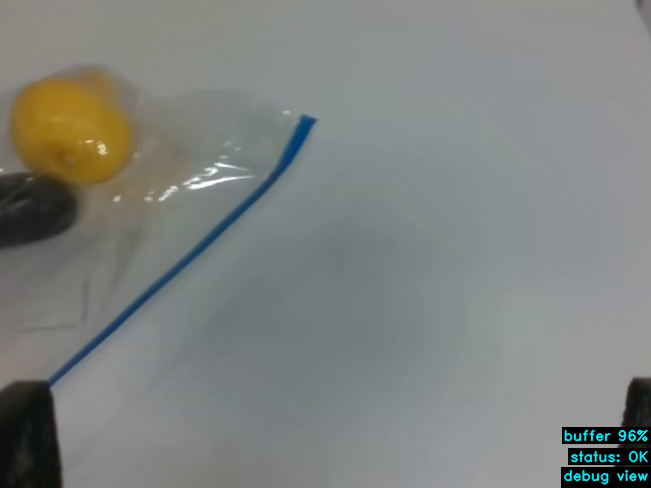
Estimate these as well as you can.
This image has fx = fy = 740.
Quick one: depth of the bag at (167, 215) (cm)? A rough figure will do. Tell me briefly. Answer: Measured from the camera, the bag at (167, 215) is 51 cm away.
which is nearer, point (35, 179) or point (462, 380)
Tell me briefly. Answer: Of point (35, 179) and point (462, 380), the one in front from the camera's view is point (462, 380).
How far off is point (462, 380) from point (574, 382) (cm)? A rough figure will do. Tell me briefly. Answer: Between point (574, 382) and point (462, 380), the distance is 6 cm.
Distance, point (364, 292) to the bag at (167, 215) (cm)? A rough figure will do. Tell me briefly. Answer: The real-world distance between point (364, 292) and the bag at (167, 215) is approximately 15 cm.
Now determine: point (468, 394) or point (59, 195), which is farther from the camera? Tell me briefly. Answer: Depth comparison of point (468, 394) and point (59, 195): the farther is point (59, 195).
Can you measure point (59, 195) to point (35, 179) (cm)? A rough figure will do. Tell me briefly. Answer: The distance separating point (59, 195) and point (35, 179) is roughly 2 cm.
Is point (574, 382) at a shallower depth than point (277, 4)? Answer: yes
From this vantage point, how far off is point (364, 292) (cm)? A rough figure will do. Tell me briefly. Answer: The camera is separated from point (364, 292) by 46 cm.
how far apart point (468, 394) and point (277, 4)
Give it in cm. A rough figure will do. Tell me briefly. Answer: The real-world distance between point (468, 394) and point (277, 4) is approximately 43 cm.
